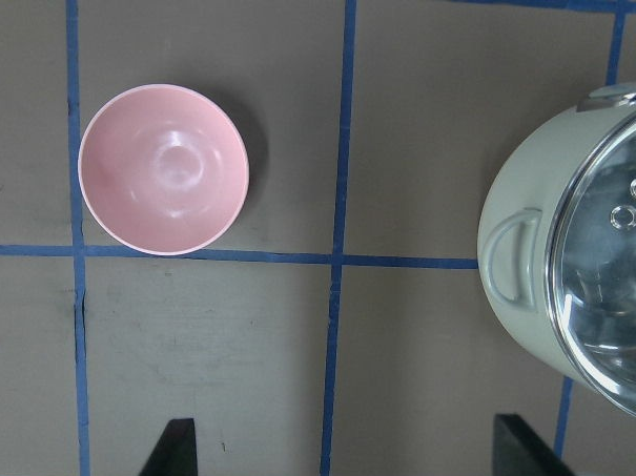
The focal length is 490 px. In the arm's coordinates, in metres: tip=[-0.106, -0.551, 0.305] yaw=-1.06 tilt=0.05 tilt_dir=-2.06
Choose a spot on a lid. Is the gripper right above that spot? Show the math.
Lid: pixel (592, 239)
Where the gripper would land: (307, 268)
Error right in the image: about 0.248 m
Error up in the image: about 0.028 m
Image right, in the arm's axes = (cos(yaw), sin(yaw)) = (cos(-1.06), sin(-1.06)) = (0.489, -0.872)
Image up, in the arm's axes = (-sin(yaw), cos(yaw)) = (0.872, 0.489)
Move = error right * image right + error up * image up = 0.248 * (0.489, -0.872) + 0.028 * (0.872, 0.489) = (0.146, -0.203) m
Goal = tip + move = (-0.106, -0.551) + (0.146, -0.203) = (0.040, -0.754) m
Distance to move = sqrt(0.146^2 + (-0.203)^2) = 0.250 m
Lined up (within 0.02 m)? 0.250 >= 0.02, so no
